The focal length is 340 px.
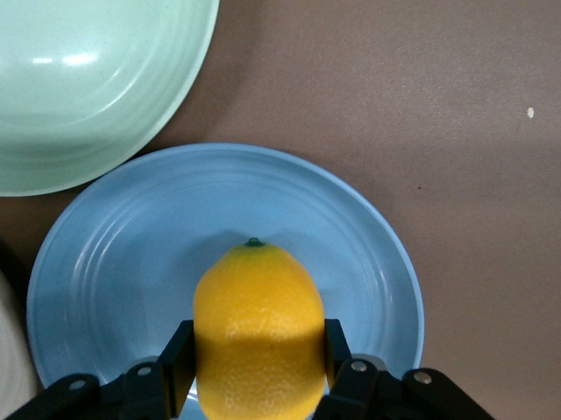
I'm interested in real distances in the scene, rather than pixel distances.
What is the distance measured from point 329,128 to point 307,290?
8.1cm

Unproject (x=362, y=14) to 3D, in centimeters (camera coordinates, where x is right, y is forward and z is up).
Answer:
(3.8, 15.9, 9.3)

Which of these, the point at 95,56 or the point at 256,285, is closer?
the point at 256,285

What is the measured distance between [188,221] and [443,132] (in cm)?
13.7

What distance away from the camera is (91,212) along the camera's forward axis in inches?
6.35

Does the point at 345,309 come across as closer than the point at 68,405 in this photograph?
No

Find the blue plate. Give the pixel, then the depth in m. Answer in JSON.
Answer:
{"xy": [113, 262], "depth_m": 0.178}

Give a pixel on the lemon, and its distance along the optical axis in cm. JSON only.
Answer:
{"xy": [259, 337], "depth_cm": 12.8}

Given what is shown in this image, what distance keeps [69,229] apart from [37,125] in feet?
0.179

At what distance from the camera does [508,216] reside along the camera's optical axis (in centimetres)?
18.1

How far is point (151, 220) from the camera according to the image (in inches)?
6.76

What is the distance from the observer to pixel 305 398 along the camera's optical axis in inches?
5.19

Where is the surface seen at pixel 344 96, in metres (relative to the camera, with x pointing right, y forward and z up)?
(0.031, 0.167, 0.057)

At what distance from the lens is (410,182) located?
0.582 ft

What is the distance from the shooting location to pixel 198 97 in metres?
0.168

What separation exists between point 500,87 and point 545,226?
0.262ft

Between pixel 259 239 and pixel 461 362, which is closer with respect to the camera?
pixel 259 239

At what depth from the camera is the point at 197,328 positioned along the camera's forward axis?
14.0cm

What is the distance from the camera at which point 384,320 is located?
0.582 feet
